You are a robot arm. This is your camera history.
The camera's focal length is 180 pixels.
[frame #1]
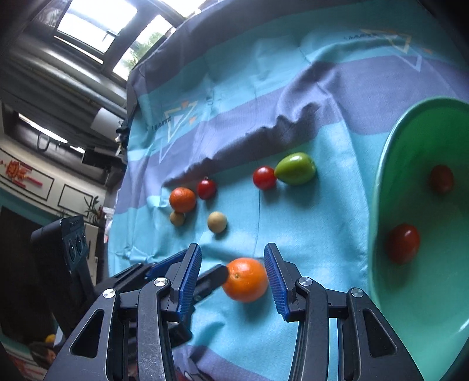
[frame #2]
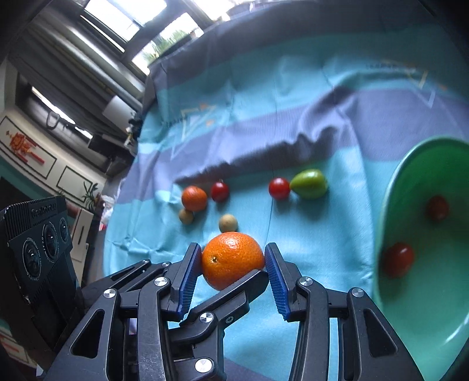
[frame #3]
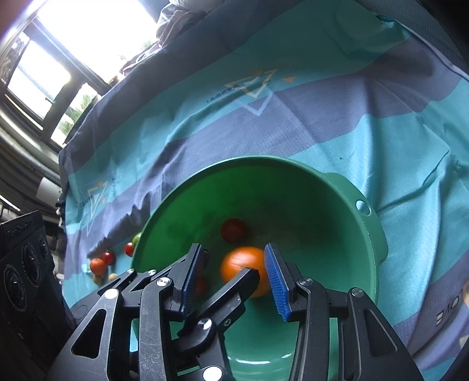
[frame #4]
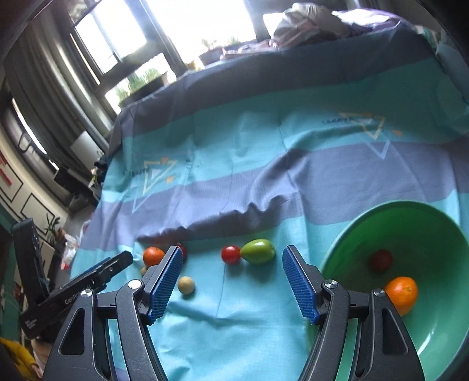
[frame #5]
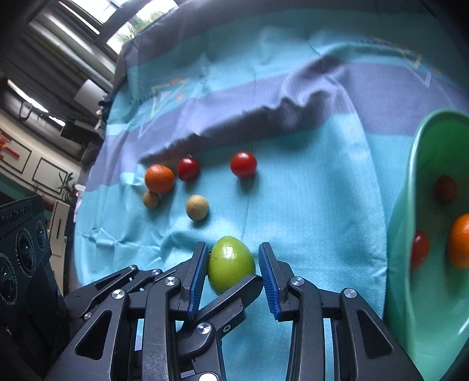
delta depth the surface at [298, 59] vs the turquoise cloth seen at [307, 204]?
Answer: 0.077 meters
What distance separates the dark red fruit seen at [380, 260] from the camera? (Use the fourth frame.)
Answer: 0.149 meters
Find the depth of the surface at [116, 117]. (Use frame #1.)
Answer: 0.944 meters
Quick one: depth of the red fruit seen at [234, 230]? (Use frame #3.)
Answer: 0.190 meters
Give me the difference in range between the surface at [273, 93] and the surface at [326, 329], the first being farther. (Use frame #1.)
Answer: 0.221 meters
